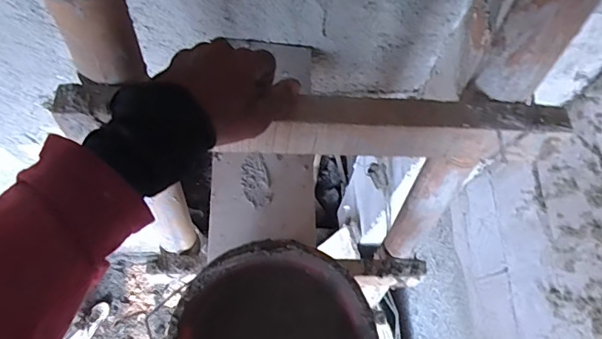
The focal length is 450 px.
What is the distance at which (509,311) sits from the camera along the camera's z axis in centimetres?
109.3

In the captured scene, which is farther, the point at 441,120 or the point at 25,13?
the point at 25,13

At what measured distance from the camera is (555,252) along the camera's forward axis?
90.3 centimetres

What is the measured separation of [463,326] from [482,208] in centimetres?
41.1

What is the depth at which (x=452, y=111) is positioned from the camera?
1.412 feet

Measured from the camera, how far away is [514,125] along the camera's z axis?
1.388 feet

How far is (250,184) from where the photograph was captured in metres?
0.737

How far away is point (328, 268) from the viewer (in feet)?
1.864

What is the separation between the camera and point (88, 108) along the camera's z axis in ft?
1.259

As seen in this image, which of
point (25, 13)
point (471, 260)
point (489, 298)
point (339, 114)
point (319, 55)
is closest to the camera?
point (339, 114)

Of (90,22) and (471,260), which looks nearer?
(90,22)

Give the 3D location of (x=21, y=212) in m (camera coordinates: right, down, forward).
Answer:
(-0.168, 0.026, 0.273)

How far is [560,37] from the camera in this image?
0.368m

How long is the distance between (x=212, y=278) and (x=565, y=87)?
677 mm

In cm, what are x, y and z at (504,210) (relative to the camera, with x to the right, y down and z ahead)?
(50.1, 10.1, 111.5)

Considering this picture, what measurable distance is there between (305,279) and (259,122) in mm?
282

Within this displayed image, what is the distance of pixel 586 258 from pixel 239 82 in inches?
29.41

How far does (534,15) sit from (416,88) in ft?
2.224

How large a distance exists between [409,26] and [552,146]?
0.439m

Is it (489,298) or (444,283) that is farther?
(444,283)

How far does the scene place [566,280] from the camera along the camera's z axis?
864 mm

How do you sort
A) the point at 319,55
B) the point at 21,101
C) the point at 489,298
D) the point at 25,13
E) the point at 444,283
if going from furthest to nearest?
the point at 444,283, the point at 489,298, the point at 21,101, the point at 319,55, the point at 25,13

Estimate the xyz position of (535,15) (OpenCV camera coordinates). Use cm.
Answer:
(18.6, -12.2, 36.1)
